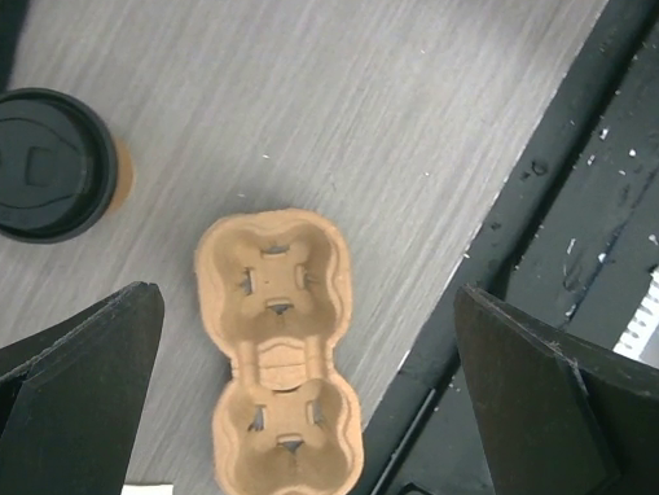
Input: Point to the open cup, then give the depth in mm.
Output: Not visible
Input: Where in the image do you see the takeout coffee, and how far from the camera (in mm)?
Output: x=34, y=163, 274 mm
